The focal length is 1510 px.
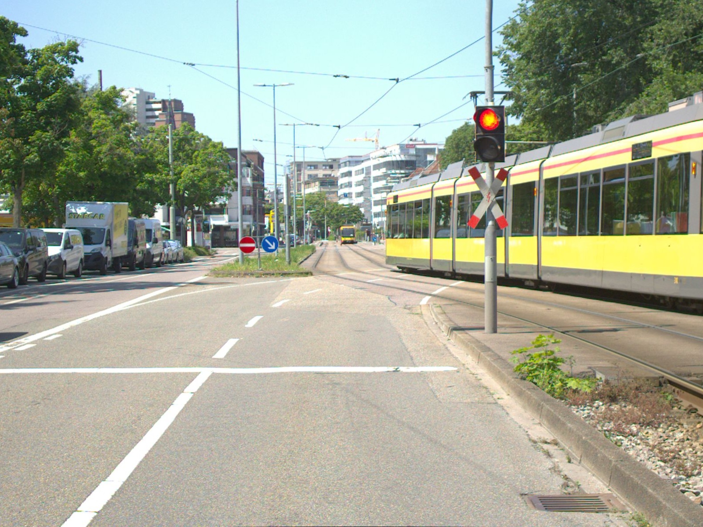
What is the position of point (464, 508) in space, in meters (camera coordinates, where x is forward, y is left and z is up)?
(8.49, -0.64, -1.37)

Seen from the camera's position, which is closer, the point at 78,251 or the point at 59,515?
the point at 59,515

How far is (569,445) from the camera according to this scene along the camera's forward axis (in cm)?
1098

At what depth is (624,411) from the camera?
12874mm

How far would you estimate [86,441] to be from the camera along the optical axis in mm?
11006

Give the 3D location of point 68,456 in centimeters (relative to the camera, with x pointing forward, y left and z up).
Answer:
(1030, 193, -131)

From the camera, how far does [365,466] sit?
999 centimetres

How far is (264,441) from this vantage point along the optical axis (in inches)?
440

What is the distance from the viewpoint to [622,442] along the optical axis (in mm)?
10962

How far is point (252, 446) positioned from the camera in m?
10.8

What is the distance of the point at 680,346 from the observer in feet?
57.6

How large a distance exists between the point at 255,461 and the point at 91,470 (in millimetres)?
1112

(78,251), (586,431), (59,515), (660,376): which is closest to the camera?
(59,515)

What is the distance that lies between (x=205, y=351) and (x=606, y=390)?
699 centimetres

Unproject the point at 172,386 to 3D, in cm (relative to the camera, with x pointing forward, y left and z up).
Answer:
(1500, 178, -122)

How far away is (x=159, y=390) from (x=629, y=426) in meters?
5.04

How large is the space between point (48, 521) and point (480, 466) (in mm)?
3240

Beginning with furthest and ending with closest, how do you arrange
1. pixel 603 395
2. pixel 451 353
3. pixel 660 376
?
pixel 451 353, pixel 660 376, pixel 603 395

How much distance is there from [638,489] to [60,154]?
54.3 meters

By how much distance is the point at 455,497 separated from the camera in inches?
350

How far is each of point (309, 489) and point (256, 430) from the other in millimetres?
2885

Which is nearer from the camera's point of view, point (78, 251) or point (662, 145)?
point (662, 145)

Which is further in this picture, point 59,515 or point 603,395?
point 603,395
